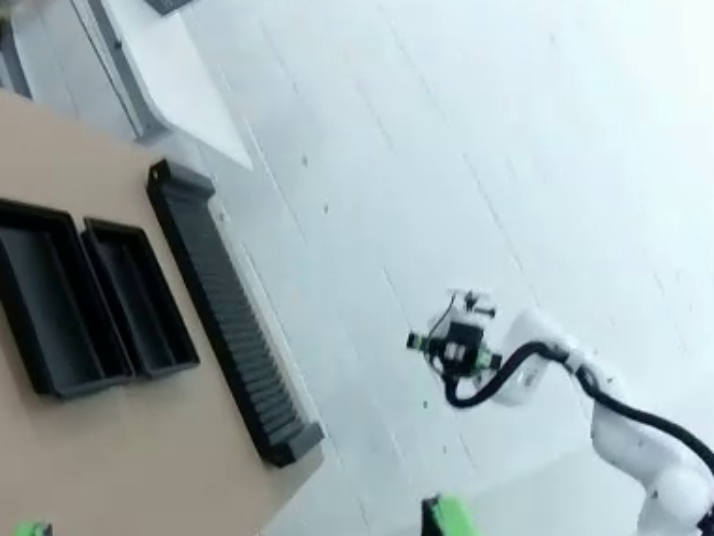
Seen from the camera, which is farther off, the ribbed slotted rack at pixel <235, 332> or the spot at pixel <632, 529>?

the spot at pixel <632, 529>

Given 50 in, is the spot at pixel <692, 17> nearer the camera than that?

no

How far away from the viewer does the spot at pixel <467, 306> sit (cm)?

110.9 cm

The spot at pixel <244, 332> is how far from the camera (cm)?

101.2 cm

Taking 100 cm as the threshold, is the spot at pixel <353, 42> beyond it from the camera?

yes

